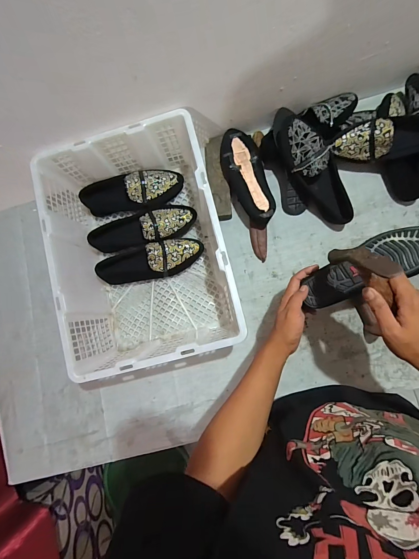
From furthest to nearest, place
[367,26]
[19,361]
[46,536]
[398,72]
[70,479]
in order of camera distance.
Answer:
1. [70,479]
2. [46,536]
3. [19,361]
4. [398,72]
5. [367,26]

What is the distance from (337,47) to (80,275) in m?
0.683

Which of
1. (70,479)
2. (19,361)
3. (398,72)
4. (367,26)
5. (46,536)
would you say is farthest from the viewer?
(70,479)

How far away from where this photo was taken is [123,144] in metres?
0.619

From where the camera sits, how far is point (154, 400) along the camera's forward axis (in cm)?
67.0

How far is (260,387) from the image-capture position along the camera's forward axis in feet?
1.479

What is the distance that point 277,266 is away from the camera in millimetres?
679

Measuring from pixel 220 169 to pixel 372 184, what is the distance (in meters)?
0.363

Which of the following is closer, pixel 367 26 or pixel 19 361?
pixel 367 26

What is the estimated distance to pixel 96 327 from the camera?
65.3 cm

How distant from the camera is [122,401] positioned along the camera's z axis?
2.218ft

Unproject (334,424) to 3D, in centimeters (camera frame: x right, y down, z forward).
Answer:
(15.6, 18.2, 35.4)

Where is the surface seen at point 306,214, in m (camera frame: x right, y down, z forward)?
(0.234, -0.156, 0.680)

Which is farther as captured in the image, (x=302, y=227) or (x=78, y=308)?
(x=302, y=227)

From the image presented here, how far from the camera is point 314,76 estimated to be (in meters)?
0.580

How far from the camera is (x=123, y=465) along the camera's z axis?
1207 mm

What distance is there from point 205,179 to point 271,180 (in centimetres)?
21.7

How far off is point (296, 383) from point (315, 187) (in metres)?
0.443

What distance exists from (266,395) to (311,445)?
125 mm

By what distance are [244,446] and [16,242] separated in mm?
738

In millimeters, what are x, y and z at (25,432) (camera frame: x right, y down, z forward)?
(-450, 374, 689)

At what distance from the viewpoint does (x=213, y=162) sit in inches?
26.83

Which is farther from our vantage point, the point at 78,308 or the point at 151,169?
the point at 151,169
